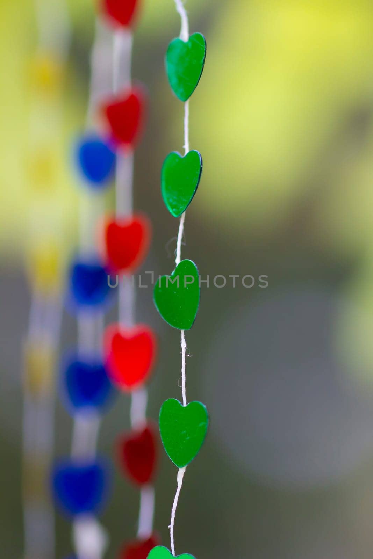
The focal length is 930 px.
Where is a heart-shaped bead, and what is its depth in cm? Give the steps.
Pixel: (185, 64)
Edge pixels: (179, 98), (193, 33)
Size in pixels = sqrt((193 - 179)^2 + (98 - 33)^2) = 66 px
Physical size: about 1.7 cm
Distance from the camera = focal length * physical size / size in pixels = 930 * 1.7 / 66 = 24.0 cm
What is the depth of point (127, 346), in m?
0.287
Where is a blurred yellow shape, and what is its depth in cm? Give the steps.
Pixel: (38, 369)
Edge pixels: (38, 340), (39, 397)
Size in pixels = sqrt((39 - 38)^2 + (397 - 340)^2) = 57 px
Physical size: about 2.2 cm
Distance from the camera = focal length * physical size / size in pixels = 930 * 2.2 / 57 = 35.9 cm
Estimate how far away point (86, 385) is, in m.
0.316
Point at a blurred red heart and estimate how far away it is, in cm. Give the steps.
Pixel: (129, 355)
Edge pixels: (128, 391), (130, 328)
Size in pixels = sqrt((130 - 128)^2 + (391 - 328)^2) = 63 px
Physical size: about 2.0 cm
Distance from the camera = focal length * physical size / size in pixels = 930 * 2.0 / 63 = 29.5 cm
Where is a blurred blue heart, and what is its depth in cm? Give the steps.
Pixel: (85, 384)
Edge pixels: (71, 357), (100, 410)
Size in pixels = sqrt((100 - 71)^2 + (410 - 357)^2) = 60 px
Physical size: about 2.1 cm
Distance from the camera = focal length * physical size / size in pixels = 930 * 2.1 / 60 = 32.5 cm
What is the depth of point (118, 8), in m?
0.281
